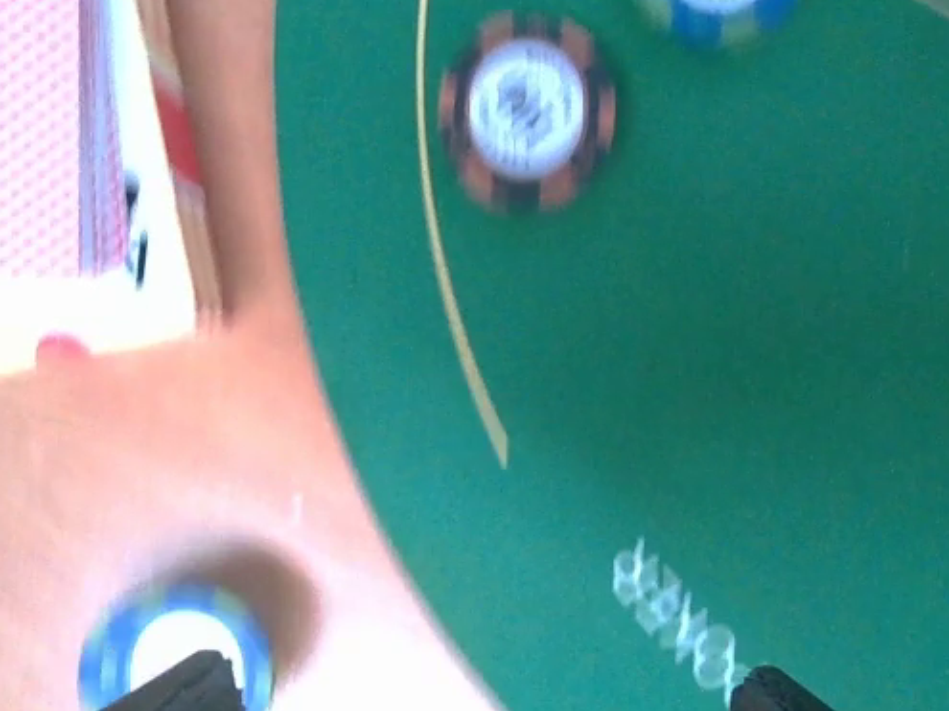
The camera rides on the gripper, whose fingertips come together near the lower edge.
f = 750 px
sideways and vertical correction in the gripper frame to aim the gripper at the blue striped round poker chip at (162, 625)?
left: 75 millimetres, down: 40 millimetres
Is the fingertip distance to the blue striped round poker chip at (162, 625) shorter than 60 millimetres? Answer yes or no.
no
